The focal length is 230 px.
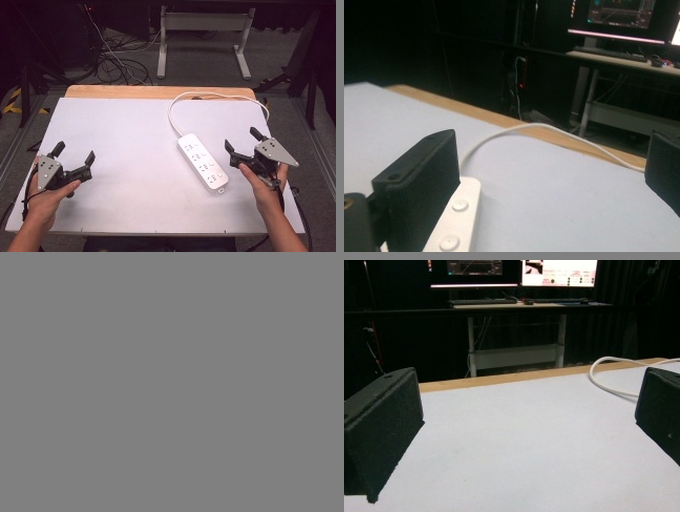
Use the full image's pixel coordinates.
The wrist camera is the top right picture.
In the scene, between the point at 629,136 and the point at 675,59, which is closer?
the point at 675,59

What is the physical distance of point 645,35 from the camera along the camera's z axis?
4.630 ft

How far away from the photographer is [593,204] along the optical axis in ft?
0.948

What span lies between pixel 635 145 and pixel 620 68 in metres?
1.157

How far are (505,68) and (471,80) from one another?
29.0 cm

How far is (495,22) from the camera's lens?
5.286 ft

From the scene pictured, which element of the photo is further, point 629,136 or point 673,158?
point 629,136

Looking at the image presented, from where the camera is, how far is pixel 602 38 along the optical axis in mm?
1534

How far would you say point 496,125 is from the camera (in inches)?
19.55

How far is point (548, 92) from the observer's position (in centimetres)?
215.7

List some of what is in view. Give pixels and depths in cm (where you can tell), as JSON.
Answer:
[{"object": "strip", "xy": [454, 221], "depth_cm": 21.2}, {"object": "cable", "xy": [541, 125]}]

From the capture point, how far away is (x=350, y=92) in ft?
1.873

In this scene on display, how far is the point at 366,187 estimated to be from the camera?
0.929 feet

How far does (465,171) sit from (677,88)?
6.381 ft

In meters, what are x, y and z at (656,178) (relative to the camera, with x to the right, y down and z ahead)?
(0.057, 0.021, 0.086)

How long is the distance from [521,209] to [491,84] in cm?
154.3

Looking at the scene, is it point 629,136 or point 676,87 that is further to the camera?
point 629,136

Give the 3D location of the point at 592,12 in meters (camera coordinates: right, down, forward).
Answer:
(0.547, -0.768, 1.509)
